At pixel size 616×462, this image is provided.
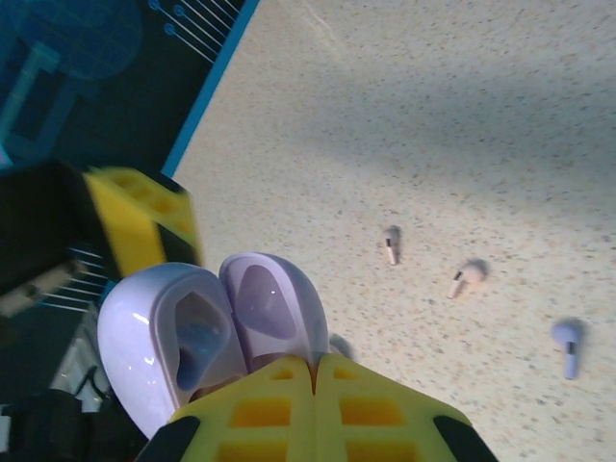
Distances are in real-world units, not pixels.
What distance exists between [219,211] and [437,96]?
32.3 cm

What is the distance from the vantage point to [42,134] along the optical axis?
59.2cm

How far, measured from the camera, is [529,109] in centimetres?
30.1

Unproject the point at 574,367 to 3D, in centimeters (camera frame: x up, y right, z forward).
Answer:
(-8.0, 16.1, 22.7)

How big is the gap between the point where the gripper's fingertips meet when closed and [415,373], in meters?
0.228

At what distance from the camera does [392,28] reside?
43.2 centimetres

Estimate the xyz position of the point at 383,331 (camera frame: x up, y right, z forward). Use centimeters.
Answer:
(-8.2, 6.3, 32.1)

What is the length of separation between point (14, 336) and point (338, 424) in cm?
80.0

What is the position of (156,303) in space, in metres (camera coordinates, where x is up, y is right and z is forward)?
(-0.014, -0.030, 0.074)

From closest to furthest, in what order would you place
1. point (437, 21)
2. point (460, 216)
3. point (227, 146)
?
point (460, 216), point (437, 21), point (227, 146)

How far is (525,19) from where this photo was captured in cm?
32.9

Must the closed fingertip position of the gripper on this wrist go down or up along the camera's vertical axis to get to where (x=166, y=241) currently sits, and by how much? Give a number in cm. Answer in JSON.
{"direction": "up", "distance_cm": 3.2}

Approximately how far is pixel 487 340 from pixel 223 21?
28.44 inches

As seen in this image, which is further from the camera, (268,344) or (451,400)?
(451,400)

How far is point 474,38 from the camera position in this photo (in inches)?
14.03

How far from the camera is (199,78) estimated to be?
723mm

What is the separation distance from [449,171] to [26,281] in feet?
1.005

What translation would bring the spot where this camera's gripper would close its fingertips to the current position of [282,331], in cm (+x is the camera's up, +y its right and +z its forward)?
(1.2, -0.8, -0.6)

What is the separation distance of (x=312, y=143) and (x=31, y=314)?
589 mm

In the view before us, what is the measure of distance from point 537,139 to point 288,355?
0.952 ft

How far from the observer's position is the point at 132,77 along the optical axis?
25.49 inches

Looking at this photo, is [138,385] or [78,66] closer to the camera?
[138,385]

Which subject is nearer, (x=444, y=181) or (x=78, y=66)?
(x=444, y=181)

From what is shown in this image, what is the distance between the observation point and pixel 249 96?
587 millimetres

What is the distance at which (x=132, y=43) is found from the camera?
631 millimetres

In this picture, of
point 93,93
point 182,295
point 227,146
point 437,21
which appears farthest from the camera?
point 93,93

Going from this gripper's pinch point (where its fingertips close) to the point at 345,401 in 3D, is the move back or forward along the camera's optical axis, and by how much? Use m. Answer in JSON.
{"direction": "back", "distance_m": 0.023}
